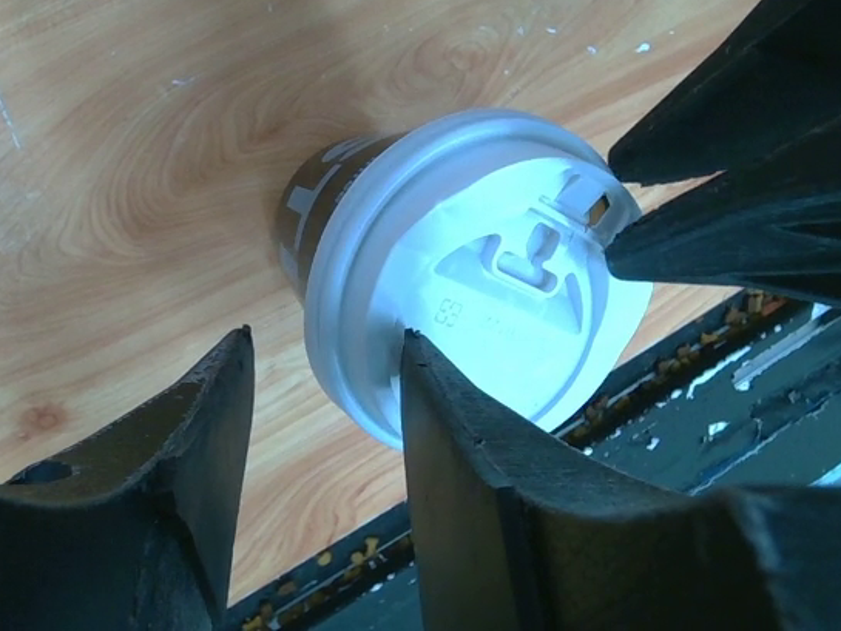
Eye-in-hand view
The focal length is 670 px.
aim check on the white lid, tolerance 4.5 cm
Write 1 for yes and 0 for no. 1
